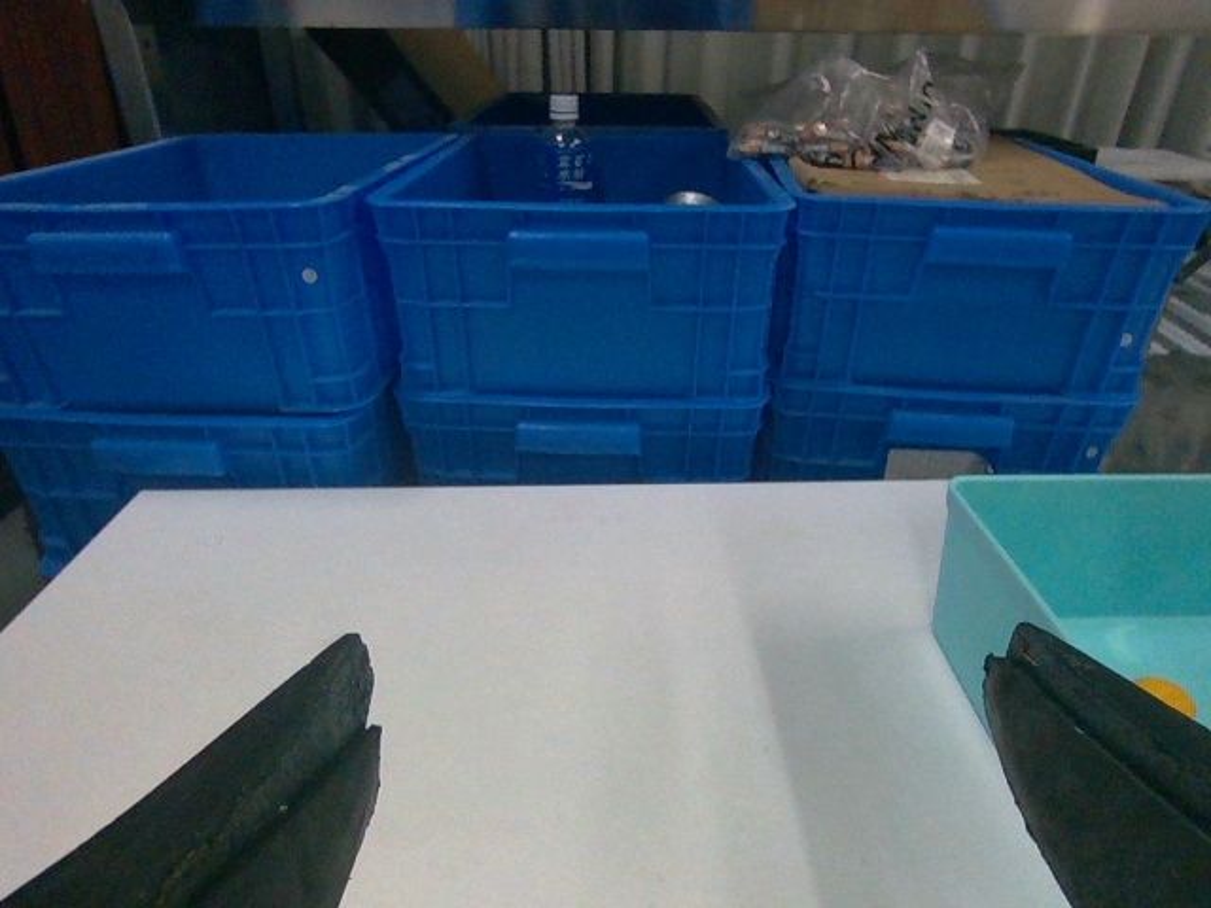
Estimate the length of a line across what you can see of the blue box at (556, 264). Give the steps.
True size: about 29.0 cm
Edges: (390, 264), (772, 264)
Size in pixels = 772 - 390 = 382 px
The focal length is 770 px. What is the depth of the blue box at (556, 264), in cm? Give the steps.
Distance = focal length * true size / size in pixels = 770 * 29.0 / 382 = 58.5 cm
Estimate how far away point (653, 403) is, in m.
0.634
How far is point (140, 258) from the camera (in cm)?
52.8
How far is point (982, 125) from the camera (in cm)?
83.8
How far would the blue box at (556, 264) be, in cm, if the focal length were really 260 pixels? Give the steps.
Distance = focal length * true size / size in pixels = 260 * 29.0 / 382 = 19.7 cm
